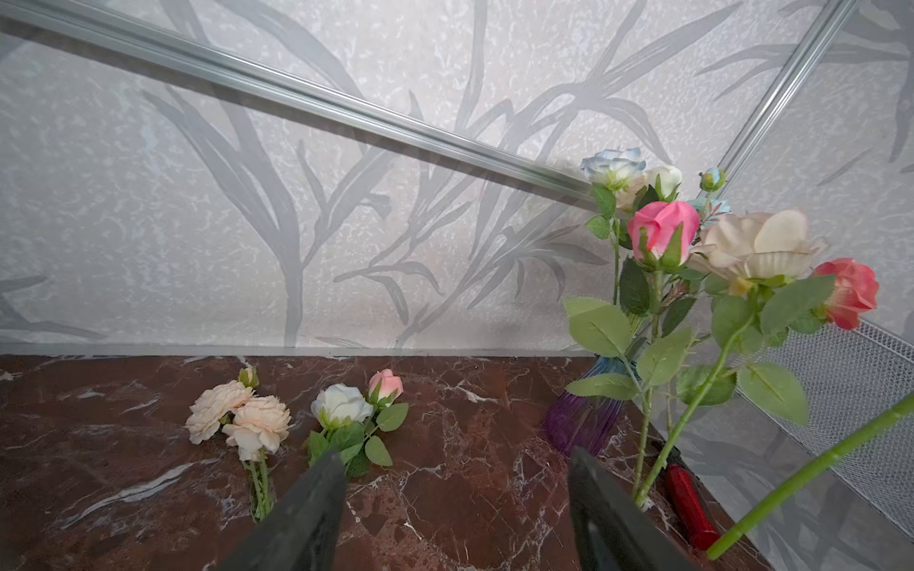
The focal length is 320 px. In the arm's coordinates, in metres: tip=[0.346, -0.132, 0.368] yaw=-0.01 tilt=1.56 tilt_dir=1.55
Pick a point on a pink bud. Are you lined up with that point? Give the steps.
Pink bud: pixel (386, 385)
Where the gripper would land if it went straight down: below the image
Gap right in the image ~ -0.004 m
Gap up in the image ~ 0.325 m
Image right, in the arm's axes = (cos(yaw), sin(yaw)) = (cos(-0.01), sin(-0.01)) = (1.000, -0.010)
Image up, in the arm's axes = (-sin(yaw), cos(yaw)) = (0.010, 1.000)
Move = gap right * image right + gap up * image up = -0.004 * (1.000, -0.010) + 0.325 * (0.010, 1.000) = (-0.001, 0.325) m
New position = tip + move = (0.346, -0.132) + (-0.001, 0.325) = (0.345, 0.193) m
Length of the move = sqrt((-0.001)**2 + 0.325**2) = 0.325 m
Lined up (within 0.02 m)? 0.325 >= 0.02, so no
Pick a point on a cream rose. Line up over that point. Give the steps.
Cream rose: pixel (757, 244)
Where the gripper would land if it went straight down: below the image
Gap right in the image ~ 0.232 m
Gap up in the image ~ 0.177 m
Image right, in the arm's axes = (cos(yaw), sin(yaw)) = (cos(-0.01), sin(-0.01)) = (1.000, -0.010)
Image up, in the arm's axes = (-sin(yaw), cos(yaw)) = (0.010, 1.000)
Move = gap right * image right + gap up * image up = 0.232 * (1.000, -0.010) + 0.177 * (0.010, 1.000) = (0.234, 0.175) m
New position = tip + move = (0.346, -0.132) + (0.234, 0.175) = (0.580, 0.043) m
Length of the move = sqrt(0.234**2 + 0.175**2) = 0.292 m
Lined up before the move (within 0.02 m)? 0.292 >= 0.02, so no
